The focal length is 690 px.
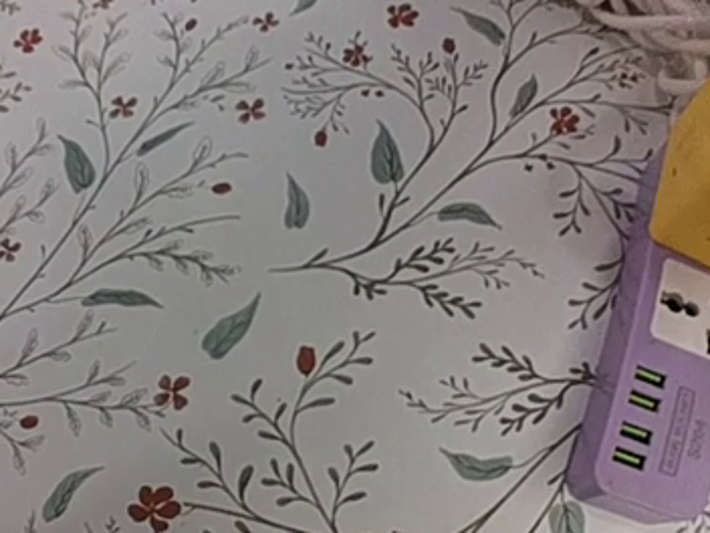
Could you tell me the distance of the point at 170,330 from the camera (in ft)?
0.886

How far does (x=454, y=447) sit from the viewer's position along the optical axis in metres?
0.256

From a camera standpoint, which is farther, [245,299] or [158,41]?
[158,41]

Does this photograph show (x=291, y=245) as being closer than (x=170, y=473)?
No

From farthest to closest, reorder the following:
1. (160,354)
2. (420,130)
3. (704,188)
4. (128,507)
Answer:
(420,130) > (160,354) > (128,507) > (704,188)

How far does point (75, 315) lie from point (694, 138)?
10.03 inches

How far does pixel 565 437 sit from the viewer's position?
25.8cm

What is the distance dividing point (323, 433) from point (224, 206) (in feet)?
0.345

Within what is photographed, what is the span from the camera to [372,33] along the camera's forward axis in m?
0.327

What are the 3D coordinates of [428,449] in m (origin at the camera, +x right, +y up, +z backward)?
(0.029, -0.069, -0.256)

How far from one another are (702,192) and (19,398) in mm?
273

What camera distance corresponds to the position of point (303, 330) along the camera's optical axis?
272 millimetres

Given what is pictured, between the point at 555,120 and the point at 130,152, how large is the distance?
0.198 meters

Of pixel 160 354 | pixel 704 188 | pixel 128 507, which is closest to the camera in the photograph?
pixel 704 188

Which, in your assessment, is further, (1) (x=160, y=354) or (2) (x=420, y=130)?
(2) (x=420, y=130)

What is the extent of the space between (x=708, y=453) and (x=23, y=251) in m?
0.294

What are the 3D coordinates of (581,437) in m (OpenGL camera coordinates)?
(0.088, -0.065, -0.250)

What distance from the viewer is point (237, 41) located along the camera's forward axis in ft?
1.065

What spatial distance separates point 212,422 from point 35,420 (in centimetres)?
7.5

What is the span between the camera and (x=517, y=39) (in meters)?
0.329

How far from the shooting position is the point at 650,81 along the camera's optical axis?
32.2cm

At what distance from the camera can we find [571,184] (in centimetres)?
29.8

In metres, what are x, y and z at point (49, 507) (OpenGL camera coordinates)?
(-0.119, -0.096, -0.242)
